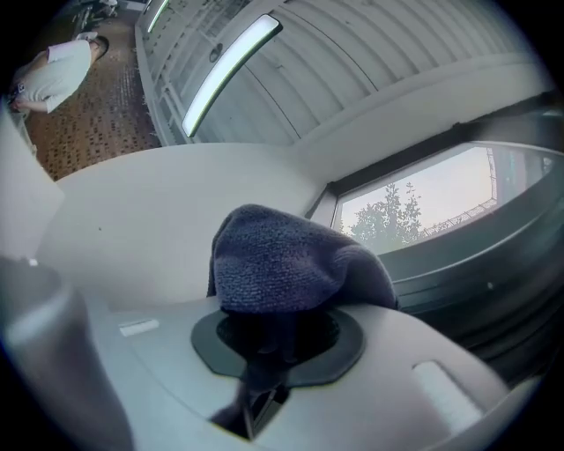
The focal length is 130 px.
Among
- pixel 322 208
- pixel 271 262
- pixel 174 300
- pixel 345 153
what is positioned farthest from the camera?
pixel 345 153

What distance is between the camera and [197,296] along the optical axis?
5.56 inches

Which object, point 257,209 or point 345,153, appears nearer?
point 257,209

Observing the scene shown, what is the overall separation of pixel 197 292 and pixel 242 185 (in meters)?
0.21

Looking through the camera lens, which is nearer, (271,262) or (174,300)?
(271,262)

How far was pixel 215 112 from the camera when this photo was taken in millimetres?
1190

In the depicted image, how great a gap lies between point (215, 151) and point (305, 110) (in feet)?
3.49

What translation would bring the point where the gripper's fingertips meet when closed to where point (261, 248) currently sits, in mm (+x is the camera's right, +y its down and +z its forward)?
(-4, -39, -35)

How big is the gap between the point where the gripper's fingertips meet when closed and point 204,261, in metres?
0.12

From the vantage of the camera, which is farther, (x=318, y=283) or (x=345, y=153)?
(x=345, y=153)

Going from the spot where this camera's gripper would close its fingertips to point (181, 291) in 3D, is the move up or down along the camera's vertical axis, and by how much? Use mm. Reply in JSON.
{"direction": "down", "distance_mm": 30}

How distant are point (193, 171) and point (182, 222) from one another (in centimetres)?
9.2

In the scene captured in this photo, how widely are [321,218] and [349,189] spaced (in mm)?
469

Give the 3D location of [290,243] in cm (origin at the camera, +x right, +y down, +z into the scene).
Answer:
(0.4, 1.1, 7.0)

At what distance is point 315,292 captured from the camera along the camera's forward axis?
0.224ft

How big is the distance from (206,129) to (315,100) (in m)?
1.34

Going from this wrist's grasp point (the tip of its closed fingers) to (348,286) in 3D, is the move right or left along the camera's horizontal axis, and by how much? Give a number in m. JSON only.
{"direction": "right", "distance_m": 0.049}

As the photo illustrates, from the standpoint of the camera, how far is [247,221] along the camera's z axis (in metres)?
0.08

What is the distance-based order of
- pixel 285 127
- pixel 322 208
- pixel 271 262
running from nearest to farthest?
1. pixel 271 262
2. pixel 322 208
3. pixel 285 127

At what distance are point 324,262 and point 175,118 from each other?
2116mm

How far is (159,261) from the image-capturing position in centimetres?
12.2

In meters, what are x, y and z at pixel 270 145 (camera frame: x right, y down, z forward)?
(-0.039, -0.276, 0.437)

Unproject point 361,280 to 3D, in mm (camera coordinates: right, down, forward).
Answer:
(50, 36, 72)

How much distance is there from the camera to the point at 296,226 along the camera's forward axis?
0.07m

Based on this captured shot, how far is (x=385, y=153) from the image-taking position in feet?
2.04

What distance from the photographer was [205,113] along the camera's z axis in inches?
34.01

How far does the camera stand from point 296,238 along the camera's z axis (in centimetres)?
7.2
